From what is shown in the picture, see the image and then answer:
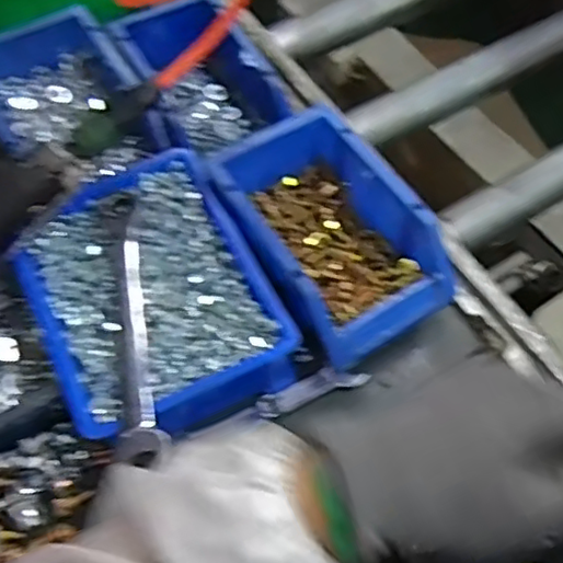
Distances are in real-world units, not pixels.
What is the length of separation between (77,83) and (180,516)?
0.471 m

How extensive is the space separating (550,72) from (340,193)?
4.452 ft

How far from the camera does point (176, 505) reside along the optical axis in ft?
0.870

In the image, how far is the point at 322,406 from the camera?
49.1cm

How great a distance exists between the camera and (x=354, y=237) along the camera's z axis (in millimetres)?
553

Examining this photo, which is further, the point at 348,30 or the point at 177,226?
the point at 348,30

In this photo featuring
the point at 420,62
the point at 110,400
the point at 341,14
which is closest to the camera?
the point at 110,400

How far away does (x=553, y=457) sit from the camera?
0.948ft

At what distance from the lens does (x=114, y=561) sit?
0.892ft

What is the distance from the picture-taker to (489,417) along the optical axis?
10.88 inches

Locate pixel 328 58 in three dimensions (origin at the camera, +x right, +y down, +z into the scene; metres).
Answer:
(0.071, -0.329, 1.054)

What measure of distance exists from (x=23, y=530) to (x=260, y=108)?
0.383m

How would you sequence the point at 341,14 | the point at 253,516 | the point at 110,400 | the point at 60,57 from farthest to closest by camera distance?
the point at 341,14, the point at 60,57, the point at 110,400, the point at 253,516

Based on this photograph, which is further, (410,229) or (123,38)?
(123,38)

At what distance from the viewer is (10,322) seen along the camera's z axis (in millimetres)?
526

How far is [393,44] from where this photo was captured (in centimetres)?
105.3

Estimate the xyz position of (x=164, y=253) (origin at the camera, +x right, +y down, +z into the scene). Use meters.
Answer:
(-0.084, -0.020, 0.518)

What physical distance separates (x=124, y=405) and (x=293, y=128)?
25.7 centimetres

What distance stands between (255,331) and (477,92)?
0.391 metres

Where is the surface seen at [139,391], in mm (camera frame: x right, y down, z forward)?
(-89, 70, 447)

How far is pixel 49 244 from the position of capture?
51.9 cm

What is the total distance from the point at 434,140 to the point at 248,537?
79.9 cm

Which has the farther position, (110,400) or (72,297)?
(72,297)
